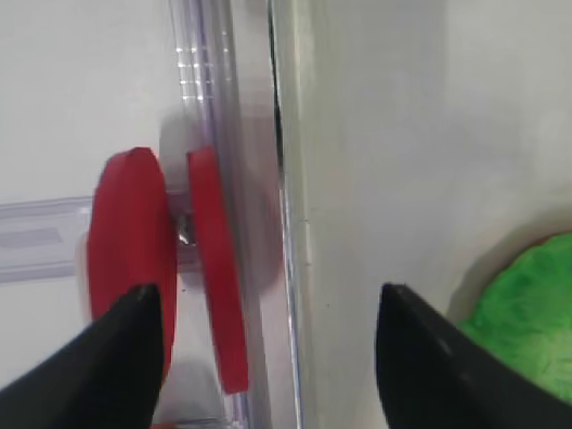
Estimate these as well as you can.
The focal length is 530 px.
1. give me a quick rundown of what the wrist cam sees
Looking down into pale, partly see-through bins or trays with a divider wall running between them. Red pieces are on the left, including a rounded one and a thin strip, and a bright green leafy-looking item is on the right. Dark, blurry gripper fingers poke in from the bottom.
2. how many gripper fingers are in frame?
two
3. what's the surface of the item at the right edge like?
uneven and crinkled-looking
4. what depth is the spot at pixel [390, 323] at
No need to be exact.
I'd estimate 109 mm.
5. Estimate the distance that separates the spot at pixel [390, 323] and the white tray at [374, 109]. No need to be exact.
Around 120 mm, point to point.
